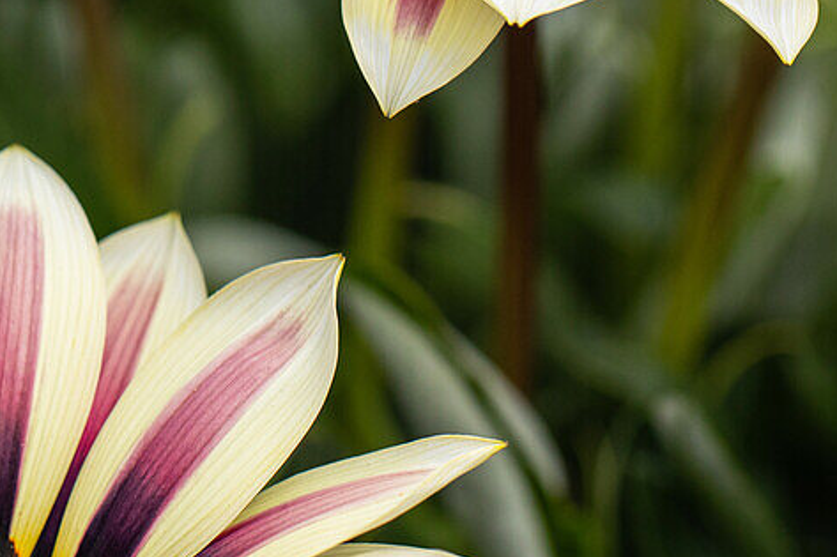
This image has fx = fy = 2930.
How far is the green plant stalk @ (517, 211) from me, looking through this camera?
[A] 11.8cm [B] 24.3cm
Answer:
B
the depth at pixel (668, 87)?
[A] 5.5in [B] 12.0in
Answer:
B
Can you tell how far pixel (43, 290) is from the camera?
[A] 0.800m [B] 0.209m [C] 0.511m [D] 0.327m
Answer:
B
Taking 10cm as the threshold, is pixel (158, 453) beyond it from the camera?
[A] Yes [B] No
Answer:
A
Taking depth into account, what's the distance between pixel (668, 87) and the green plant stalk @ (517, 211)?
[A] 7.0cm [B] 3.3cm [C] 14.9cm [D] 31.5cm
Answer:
A
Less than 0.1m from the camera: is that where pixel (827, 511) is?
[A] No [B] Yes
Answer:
A
